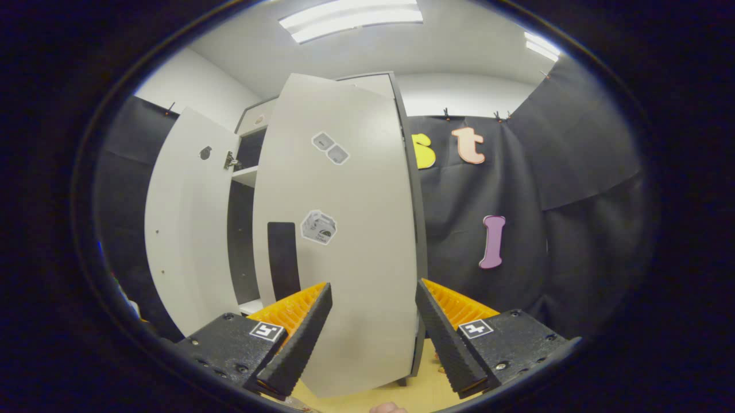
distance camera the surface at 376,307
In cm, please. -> 26.8
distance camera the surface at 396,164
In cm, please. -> 31.5
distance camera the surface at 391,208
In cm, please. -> 29.9
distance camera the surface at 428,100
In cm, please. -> 96.1
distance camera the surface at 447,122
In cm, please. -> 89.0
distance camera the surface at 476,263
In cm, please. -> 71.9
